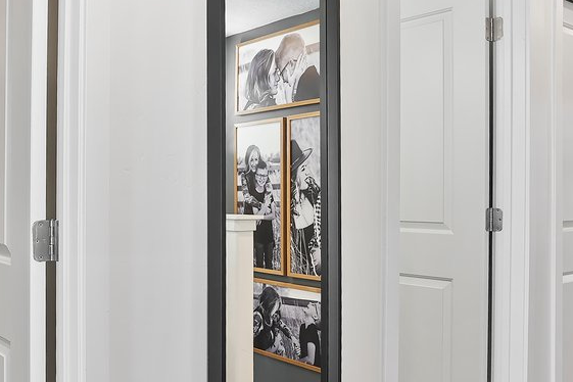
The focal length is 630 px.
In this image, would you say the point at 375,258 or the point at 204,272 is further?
the point at 375,258

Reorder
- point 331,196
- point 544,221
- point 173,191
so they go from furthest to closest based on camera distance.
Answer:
point 544,221 → point 331,196 → point 173,191

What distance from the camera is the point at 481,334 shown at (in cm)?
249

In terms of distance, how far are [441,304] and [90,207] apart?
1751 mm

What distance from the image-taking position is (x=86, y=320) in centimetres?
123

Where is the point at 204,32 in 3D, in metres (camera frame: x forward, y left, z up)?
(1.46, 0.19, 0.37)

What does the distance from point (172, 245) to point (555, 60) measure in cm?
188

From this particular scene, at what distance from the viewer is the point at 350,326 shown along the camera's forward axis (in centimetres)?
176

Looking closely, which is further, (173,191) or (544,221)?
(544,221)

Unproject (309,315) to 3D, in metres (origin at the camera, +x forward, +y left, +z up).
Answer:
(1.62, -0.05, -0.32)

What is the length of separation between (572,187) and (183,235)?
201 cm

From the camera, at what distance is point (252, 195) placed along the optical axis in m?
1.53

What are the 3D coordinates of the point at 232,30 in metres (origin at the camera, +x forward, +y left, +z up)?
(1.49, 0.13, 0.38)

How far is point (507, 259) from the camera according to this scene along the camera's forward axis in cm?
247

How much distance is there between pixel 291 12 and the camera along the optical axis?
5.28 ft

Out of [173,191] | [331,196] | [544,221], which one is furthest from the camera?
[544,221]

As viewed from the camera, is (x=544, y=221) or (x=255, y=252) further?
(x=544, y=221)

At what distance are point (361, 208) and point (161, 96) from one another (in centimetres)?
69

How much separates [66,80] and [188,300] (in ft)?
1.81

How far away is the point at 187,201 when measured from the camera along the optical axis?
142cm

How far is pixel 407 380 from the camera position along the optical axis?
8.93ft

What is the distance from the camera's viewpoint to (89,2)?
49.7 inches

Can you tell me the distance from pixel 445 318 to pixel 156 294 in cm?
157
